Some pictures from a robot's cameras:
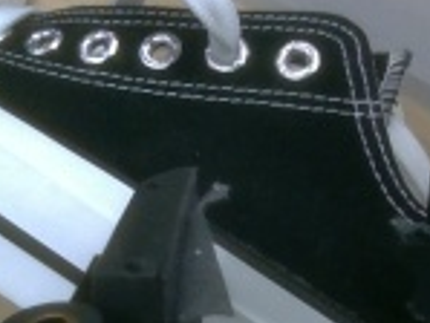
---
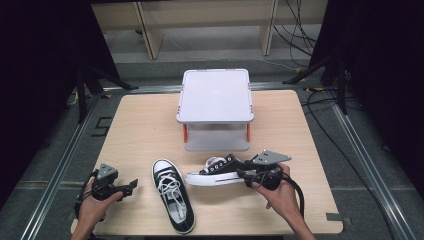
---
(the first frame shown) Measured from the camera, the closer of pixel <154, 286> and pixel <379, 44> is pixel <154, 286>.
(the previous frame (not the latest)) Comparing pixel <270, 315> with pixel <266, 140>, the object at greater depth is pixel <266, 140>.
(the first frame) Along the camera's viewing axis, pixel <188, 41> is 0.142 metres out.
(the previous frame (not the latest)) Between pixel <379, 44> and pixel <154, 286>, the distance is 0.205 metres.
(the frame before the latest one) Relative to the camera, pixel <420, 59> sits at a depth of 0.245 metres.
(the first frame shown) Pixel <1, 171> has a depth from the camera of 0.135 metres.
